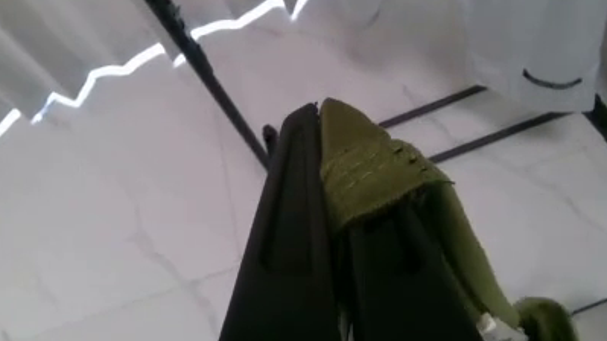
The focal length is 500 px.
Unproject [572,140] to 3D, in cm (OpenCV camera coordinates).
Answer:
(58.9, -6.6, 110.0)

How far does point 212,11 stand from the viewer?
1549 millimetres

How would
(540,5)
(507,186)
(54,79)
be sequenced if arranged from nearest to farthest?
(540,5) < (507,186) < (54,79)

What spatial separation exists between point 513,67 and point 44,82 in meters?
1.393

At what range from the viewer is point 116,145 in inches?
57.25

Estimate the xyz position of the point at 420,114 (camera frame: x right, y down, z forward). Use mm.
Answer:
(289, -138, 1227)

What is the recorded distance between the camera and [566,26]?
0.778m

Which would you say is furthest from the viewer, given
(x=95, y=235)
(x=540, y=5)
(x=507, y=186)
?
(x=95, y=235)

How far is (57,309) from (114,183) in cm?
36.0

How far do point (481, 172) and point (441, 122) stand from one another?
0.160 meters

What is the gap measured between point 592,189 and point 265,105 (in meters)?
0.810

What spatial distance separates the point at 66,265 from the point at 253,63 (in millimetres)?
772

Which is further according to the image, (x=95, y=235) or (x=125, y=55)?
(x=125, y=55)

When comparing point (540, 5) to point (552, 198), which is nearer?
point (540, 5)

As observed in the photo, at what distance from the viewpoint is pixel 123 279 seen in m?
1.220

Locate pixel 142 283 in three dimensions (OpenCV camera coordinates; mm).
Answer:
(-394, 276, 1200)

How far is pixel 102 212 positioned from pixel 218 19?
2.340 ft

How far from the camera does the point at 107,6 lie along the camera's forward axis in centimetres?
142.3

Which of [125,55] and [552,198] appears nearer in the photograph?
[552,198]

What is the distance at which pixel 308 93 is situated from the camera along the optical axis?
1.354 metres

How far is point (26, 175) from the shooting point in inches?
58.69

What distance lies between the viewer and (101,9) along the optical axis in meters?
1.426

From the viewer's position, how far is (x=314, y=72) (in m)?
1.395
